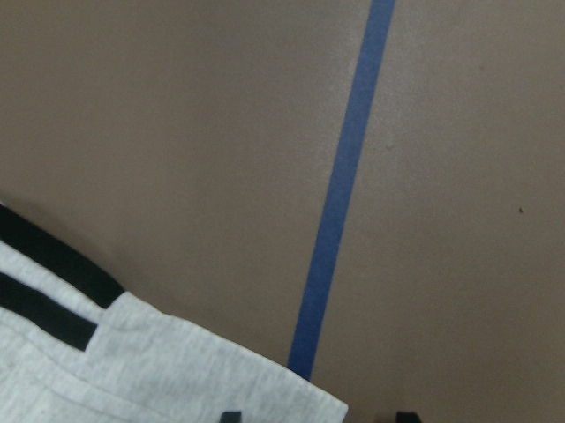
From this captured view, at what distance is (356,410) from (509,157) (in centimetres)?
12.2

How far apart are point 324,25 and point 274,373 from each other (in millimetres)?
149

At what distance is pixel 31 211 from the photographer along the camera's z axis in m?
0.167

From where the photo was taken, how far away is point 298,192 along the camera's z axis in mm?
170

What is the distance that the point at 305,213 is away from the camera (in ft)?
0.552

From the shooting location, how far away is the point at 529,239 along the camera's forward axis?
0.168 meters

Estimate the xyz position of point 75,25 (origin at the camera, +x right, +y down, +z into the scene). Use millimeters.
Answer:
(-92, -82, 180)

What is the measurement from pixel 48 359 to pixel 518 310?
0.607 ft

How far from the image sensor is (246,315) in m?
0.161

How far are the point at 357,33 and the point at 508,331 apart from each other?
14.0 cm

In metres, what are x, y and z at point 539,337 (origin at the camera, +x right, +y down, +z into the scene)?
(0.102, 0.050, 0.161)

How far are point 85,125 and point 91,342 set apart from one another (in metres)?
0.089

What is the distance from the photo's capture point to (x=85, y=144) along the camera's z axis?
0.172m

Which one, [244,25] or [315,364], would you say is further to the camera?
[244,25]

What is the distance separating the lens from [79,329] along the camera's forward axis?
0.157 meters

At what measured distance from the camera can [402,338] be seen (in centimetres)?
16.1

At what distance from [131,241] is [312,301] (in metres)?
0.077

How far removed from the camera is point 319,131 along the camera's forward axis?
174mm

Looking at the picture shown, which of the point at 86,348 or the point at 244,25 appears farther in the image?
the point at 244,25

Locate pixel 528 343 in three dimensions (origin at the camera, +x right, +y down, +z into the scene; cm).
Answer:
(9.7, 5.3, 16.1)
